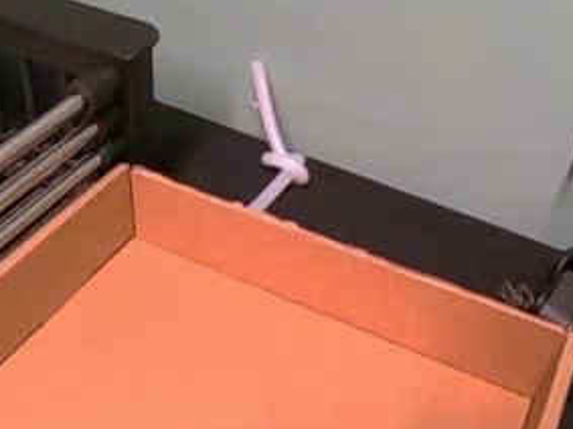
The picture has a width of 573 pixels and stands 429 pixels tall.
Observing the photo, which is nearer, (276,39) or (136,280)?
(136,280)

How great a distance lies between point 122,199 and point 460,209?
175mm

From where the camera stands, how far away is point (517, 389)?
1.033 ft

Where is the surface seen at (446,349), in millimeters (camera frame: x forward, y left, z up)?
(321, -65, -55)

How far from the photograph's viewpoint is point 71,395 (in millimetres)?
302

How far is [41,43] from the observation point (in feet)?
1.13

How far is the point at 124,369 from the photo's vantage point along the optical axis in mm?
314

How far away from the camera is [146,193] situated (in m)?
0.36

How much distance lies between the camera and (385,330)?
0.33 metres

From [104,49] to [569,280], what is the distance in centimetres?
20.9

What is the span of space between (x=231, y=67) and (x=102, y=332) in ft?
0.57

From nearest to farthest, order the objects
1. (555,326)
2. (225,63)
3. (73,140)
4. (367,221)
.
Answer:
(555,326) < (73,140) < (367,221) < (225,63)

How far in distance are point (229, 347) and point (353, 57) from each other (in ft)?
0.53

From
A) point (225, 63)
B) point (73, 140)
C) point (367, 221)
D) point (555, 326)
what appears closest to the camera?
point (555, 326)

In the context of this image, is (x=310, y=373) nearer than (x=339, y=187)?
Yes

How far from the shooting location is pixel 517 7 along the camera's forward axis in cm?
34.7

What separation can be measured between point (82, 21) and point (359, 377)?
7.59 inches

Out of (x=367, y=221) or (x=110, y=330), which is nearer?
(x=110, y=330)

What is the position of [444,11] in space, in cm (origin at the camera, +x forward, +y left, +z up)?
(36.4, -7.1, 9.2)

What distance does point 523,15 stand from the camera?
347mm

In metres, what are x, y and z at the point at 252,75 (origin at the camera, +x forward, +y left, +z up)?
(0.434, 0.018, 0.074)

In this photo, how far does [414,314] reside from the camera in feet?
1.05

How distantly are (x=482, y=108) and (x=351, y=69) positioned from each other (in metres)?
0.07
